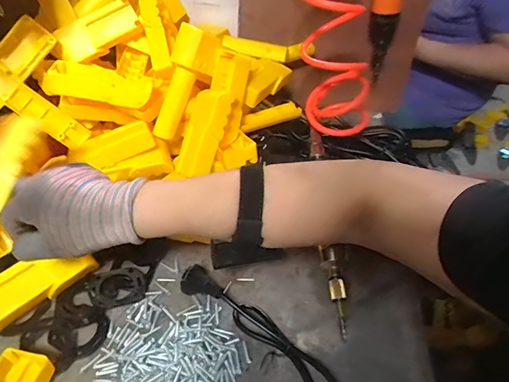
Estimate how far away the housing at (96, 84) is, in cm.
48.2
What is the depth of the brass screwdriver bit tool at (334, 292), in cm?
42.8
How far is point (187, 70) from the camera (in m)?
0.49
